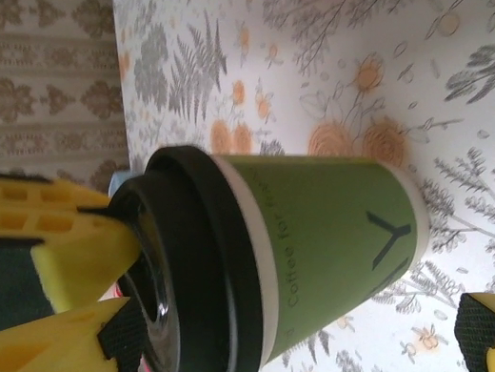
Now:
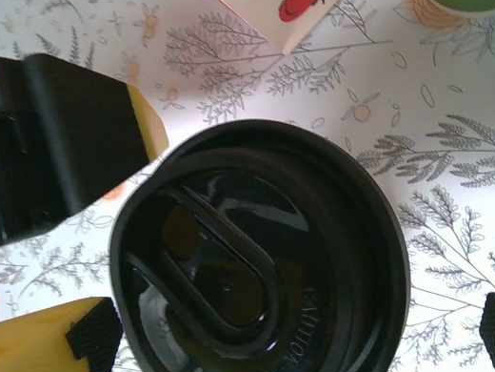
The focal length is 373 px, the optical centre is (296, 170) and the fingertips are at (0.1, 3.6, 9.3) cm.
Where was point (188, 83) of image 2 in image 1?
[282, 36]
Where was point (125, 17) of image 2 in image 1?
out of view
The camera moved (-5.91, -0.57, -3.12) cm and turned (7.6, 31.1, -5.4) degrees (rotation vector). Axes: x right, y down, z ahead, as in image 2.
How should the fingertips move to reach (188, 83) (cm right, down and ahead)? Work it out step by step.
In image 1: (282, 36)
Lens distortion: small
With the camera's turn undone = (282, 36) rotated by (-7.6, -31.1, 5.4) degrees = (71, 61)
Disparity in x = 71 − 188 = -117 px
Pixels from centre = 71 − 296 = -225 px
Depth = (focal length × move right − pixels from centre × move ahead) ÷ disparity = (373 × (-5.91) − (-225) × (-3.12)) ÷ (-117) = (-2204.43 − 702) ÷ (-117) = -2906.43 ÷ (-117) = 24.8 cm
Right of the camera = (x − centre x) × depth ÷ focal length = (188 − 296) × 24.8 ÷ 373 = -7.2 cm
Down from the camera = (y − centre y) × depth ÷ focal length = (83 − 170) × 24.8 ÷ 373 = -5.8 cm
From the fingertips = (right, down, depth) − fingertips = (-7.2, -5.8, 24.8) − (0.1, 3.6, 9.3) = (-7.3, -9.4, 15.5) cm
Between the fingers? no
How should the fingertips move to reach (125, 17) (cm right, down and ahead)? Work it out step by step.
In image 1: out of view, so can't triangulate
Depth by eye ≈ 27.6 cm
Right of the camera ≈ -12.9 cm
Down from the camera ≈ -11.4 cm
From the fingertips = (right, down, depth) − fingertips = (-12.9, -11.4, 27.6) − (0.1, 3.6, 9.3) = (-13.0, -15.0, 18.3) cm
Between the fingers? no
